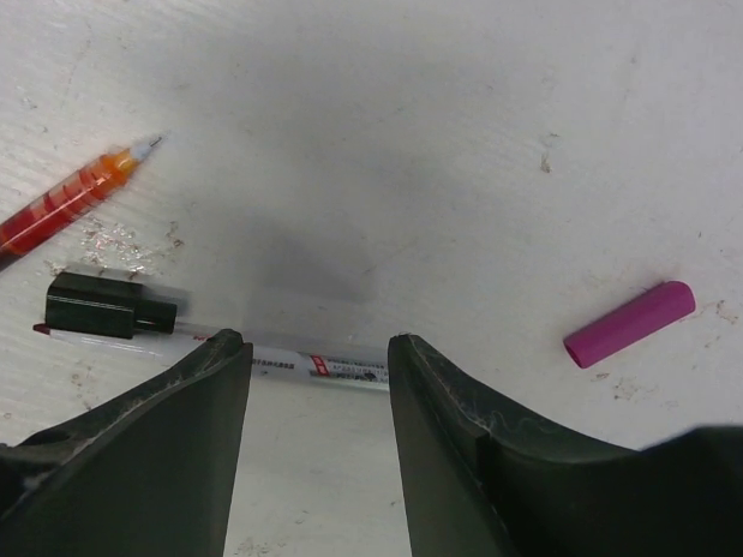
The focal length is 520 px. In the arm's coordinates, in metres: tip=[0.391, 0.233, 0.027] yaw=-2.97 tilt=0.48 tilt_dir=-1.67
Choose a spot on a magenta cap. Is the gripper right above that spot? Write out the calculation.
Magenta cap: pixel (665, 304)
Where the gripper would land: (311, 314)
Offset right in the picture ~ 0.116 m
Offset up in the picture ~ 0.000 m
Picture right, in the arm's axes = (cos(yaw), sin(yaw)) = (cos(-2.97), sin(-2.97)) = (-0.985, -0.171)
Picture up, in the arm's axes = (-sin(yaw), cos(yaw)) = (0.171, -0.985)
Move = offset right * picture right + offset up * picture up = 0.116 * (-0.985, -0.171) + 0.000 * (0.171, -0.985) = (-0.114, -0.020) m
New position = tip + move = (0.391, 0.233) + (-0.114, -0.020) = (0.277, 0.213) m
Distance to move = sqrt((-0.114)**2 + (-0.020)**2) = 0.116 m
Lined up (within 0.02 m)? 0.116 >= 0.02, so no
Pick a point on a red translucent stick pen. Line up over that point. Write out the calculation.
Red translucent stick pen: pixel (85, 189)
Where the gripper would land: (311, 314)
Offset right in the picture ~ -0.057 m
Offset up in the picture ~ 0.043 m
Picture right, in the arm's axes = (cos(yaw), sin(yaw)) = (cos(-2.97), sin(-2.97)) = (-0.985, -0.171)
Picture up, in the arm's axes = (-sin(yaw), cos(yaw)) = (0.171, -0.985)
Move = offset right * picture right + offset up * picture up = -0.057 * (-0.985, -0.171) + 0.043 * (0.171, -0.985) = (0.063, -0.033) m
New position = tip + move = (0.391, 0.233) + (0.063, -0.033) = (0.454, 0.200) m
Distance to move = sqrt(0.063**2 + (-0.033)**2) = 0.071 m
Already lined up (within 0.02 m)? 0.071 >= 0.02, so no
